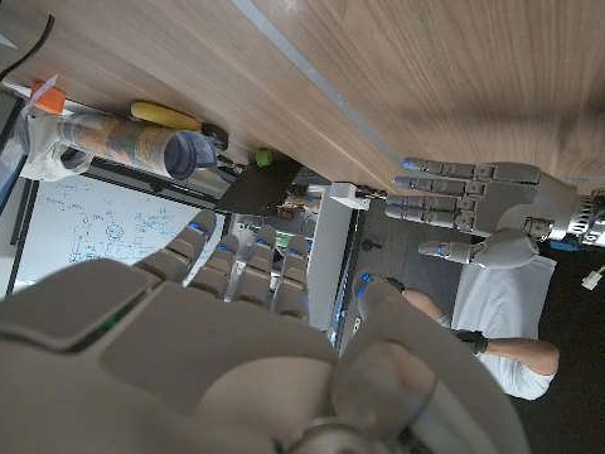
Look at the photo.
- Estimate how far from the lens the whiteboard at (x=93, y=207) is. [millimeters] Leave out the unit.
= 1607
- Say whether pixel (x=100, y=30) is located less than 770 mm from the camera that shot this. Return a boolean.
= true
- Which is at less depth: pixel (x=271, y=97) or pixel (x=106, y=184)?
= pixel (x=271, y=97)
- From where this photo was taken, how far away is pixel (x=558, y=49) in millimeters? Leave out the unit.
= 248
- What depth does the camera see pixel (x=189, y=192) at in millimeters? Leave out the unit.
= 1978
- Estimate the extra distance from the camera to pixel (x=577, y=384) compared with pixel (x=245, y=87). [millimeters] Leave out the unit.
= 846
